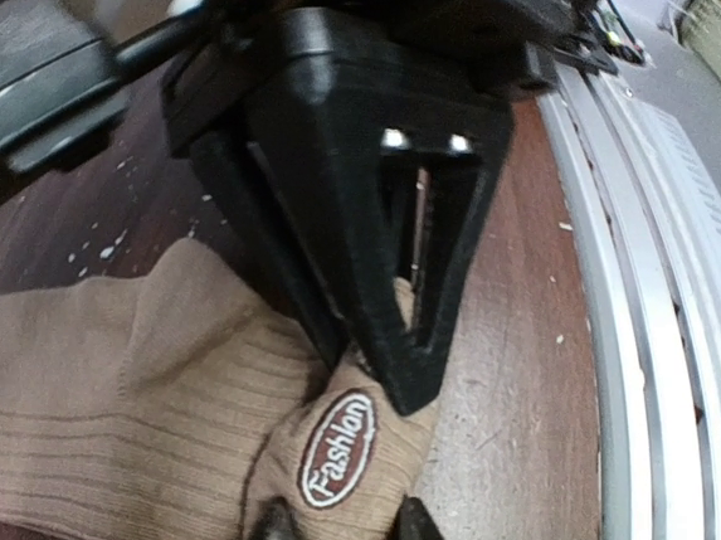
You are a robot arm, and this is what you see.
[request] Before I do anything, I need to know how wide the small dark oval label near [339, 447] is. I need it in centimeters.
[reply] Approximately 1.3 cm.
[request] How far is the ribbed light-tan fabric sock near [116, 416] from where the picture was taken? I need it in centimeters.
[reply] The depth is 11.2 cm.
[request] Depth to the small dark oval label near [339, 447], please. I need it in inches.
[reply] 3.4 in, roughly.
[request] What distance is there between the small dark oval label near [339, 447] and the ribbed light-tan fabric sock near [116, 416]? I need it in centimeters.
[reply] It's about 7.3 cm.
